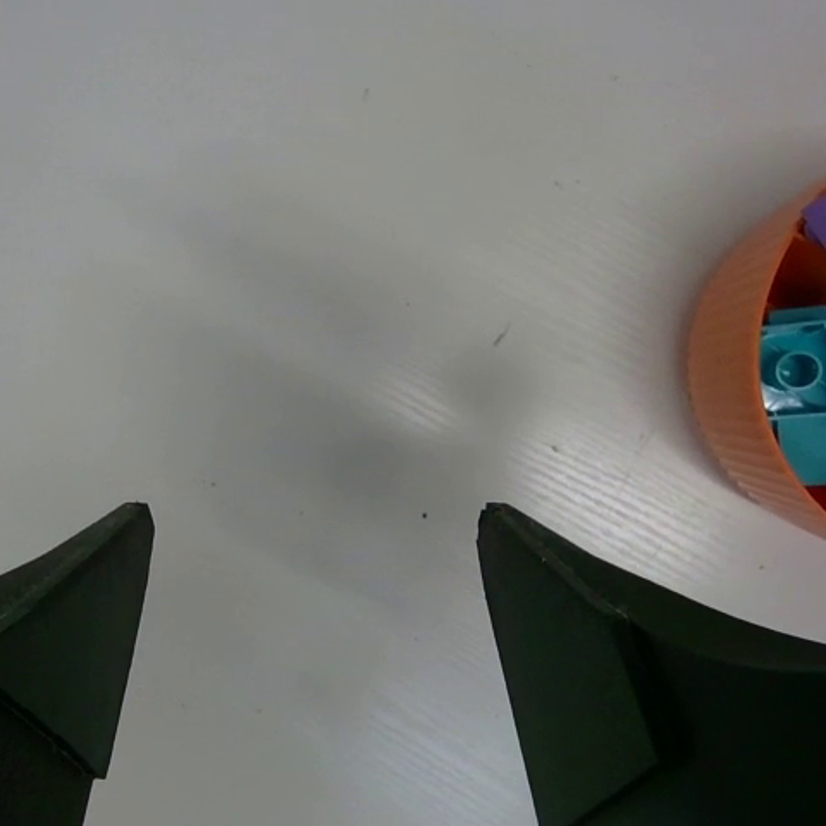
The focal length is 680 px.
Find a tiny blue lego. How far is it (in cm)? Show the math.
Position in the image: (807, 348)
Opposite edges: (804, 309), (820, 484)
Span in pixels = sqrt((820 - 804)^2 + (484 - 309)^2) = 176 px
Physical span ≈ 6.2 cm
Distance = focal length * physical span / span in pixels = 680 * 6.2 / 176 = 24.0 cm
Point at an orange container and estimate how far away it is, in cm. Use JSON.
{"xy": [728, 308], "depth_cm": 23.4}
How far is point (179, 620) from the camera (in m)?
0.351
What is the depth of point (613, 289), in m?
0.305
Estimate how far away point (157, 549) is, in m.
0.353
